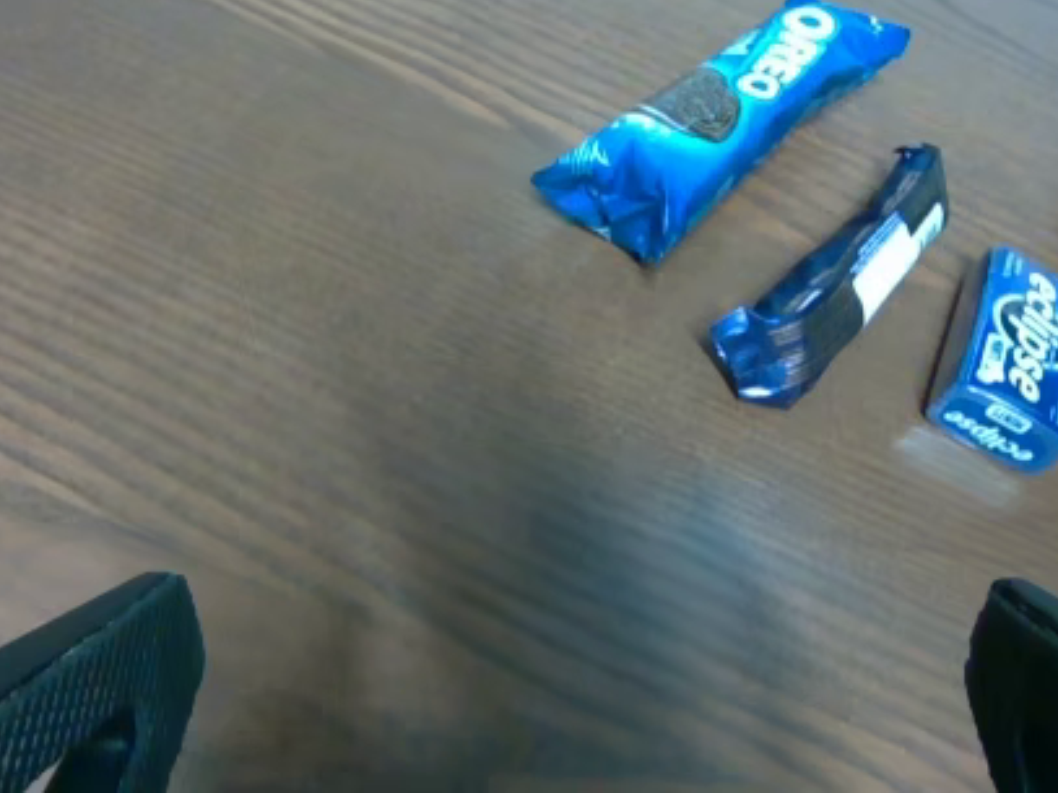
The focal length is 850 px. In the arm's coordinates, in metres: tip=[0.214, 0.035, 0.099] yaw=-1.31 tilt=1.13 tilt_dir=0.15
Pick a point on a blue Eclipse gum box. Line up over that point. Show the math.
Blue Eclipse gum box: pixel (1007, 367)
Spot straight below the gripper: (443, 791)
Offset right in the picture ~ 0.163 m
Offset up in the picture ~ 0.123 m
Picture right, in the arm's axes = (cos(yaw), sin(yaw)) = (cos(-1.31), sin(-1.31)) = (0.258, -0.966)
Picture up, in the arm's axes = (-sin(yaw), cos(yaw)) = (0.966, 0.258)
Move = offset right * picture right + offset up * picture up = 0.163 * (0.258, -0.966) + 0.123 * (0.966, 0.258) = (0.161, -0.126) m
Target = tip + move = (0.214, 0.035) + (0.161, -0.126) = (0.375, -0.091) m
Distance to move = sqrt(0.161**2 + (-0.126)**2) = 0.204 m
Lined up before moving (within 0.02 m)? 0.204 >= 0.02, so no
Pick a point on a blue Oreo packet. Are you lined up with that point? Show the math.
Blue Oreo packet: pixel (651, 172)
Spot straight below the gripper: (443, 791)
Offset right in the picture ~ 0.042 m
Offset up in the picture ~ 0.165 m
Picture right, in the arm's axes = (cos(yaw), sin(yaw)) = (cos(-1.31), sin(-1.31)) = (0.258, -0.966)
Picture up, in the arm's axes = (-sin(yaw), cos(yaw)) = (0.966, 0.258)
Move = offset right * picture right + offset up * picture up = 0.042 * (0.258, -0.966) + 0.165 * (0.966, 0.258) = (0.170, 0.002) m
Target = tip + move = (0.214, 0.035) + (0.170, 0.002) = (0.384, 0.037) m
Distance to move = sqrt(0.170**2 + 0.002**2) = 0.170 m
Lined up (within 0.02 m)? 0.170 >= 0.02, so no
